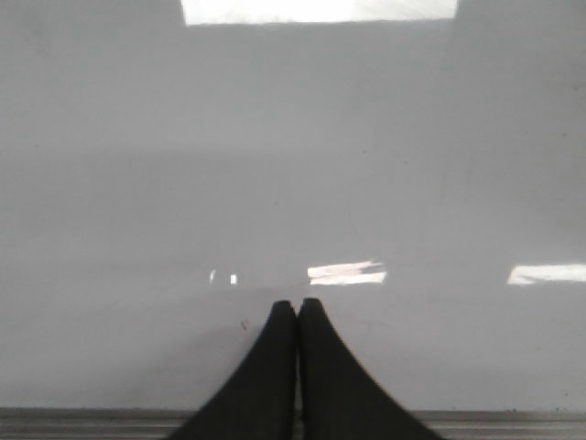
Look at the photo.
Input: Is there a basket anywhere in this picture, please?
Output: No, there isn't.
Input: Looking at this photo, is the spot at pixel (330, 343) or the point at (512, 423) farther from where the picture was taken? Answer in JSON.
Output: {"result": "point at (512, 423)"}
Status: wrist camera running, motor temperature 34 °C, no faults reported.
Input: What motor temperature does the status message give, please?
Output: 34 °C
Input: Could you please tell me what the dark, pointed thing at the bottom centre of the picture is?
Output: The gripper's tips
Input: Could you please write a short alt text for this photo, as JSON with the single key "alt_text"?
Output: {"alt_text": "A glossy pale grey surface with bright reflections, and a dark pointed gripper at the bottom centre."}
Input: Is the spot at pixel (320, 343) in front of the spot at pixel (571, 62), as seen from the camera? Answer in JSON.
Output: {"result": true}
